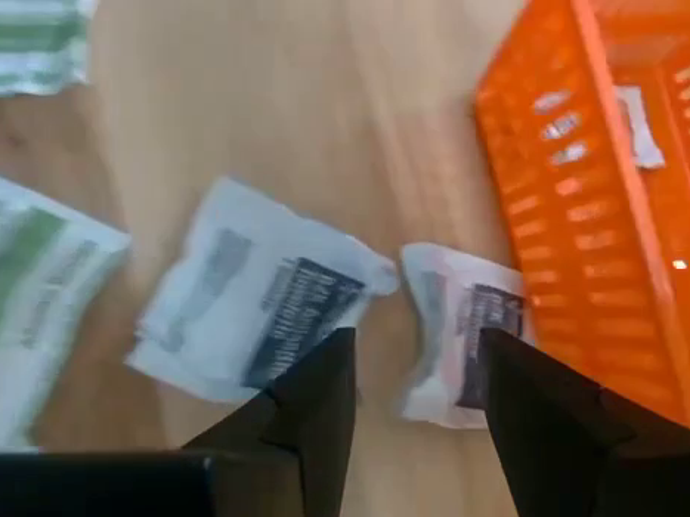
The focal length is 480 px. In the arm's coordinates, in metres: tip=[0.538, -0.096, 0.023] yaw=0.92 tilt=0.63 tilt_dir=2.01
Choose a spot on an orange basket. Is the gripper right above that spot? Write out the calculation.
Orange basket: at (680, 256)
Where the gripper would land: (386, 345)
Gap right in the image ≈ 0.115 m
Gap up in the image ≈ 0.032 m
Image right, in the arm's axes = (cos(yaw), sin(yaw)) = (cos(0.92), sin(0.92)) = (0.606, 0.796)
Image up, in the arm's axes = (-sin(yaw), cos(yaw)) = (-0.796, 0.606)
Move = gap right * image right + gap up * image up = 0.115 * (0.606, 0.796) + 0.032 * (-0.796, 0.606) = (0.044, 0.111) m
Target = tip + move = (0.538, -0.096) + (0.044, 0.111) = (0.582, 0.015) m
Length of the move = sqrt(0.044^2 + 0.111^2) = 0.119 m
Lined up (within 0.02 m)? 0.119 >= 0.02, so no
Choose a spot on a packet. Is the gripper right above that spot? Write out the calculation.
Packet: at (466, 290)
Where the gripper would land: (386, 345)
Gap right in the image ≈ 0.025 m
Gap up in the image ≈ 0.017 m
Image right, in the arm's axes = (cos(yaw), sin(yaw)) = (cos(0.92), sin(0.92)) = (0.606, 0.796)
Image up, in the arm's axes = (-sin(yaw), cos(yaw)) = (-0.796, 0.606)
Move = gap right * image right + gap up * image up = 0.025 * (0.606, 0.796) + 0.017 * (-0.796, 0.606) = (0.002, 0.030) m
Target = tip + move = (0.538, -0.096) + (0.002, 0.030) = (0.540, -0.066) m
Length of the move = sqrt(0.002^2 + 0.030^2) = 0.030 m
Lined up (within 0.02 m)? 0.030 >= 0.02, so no
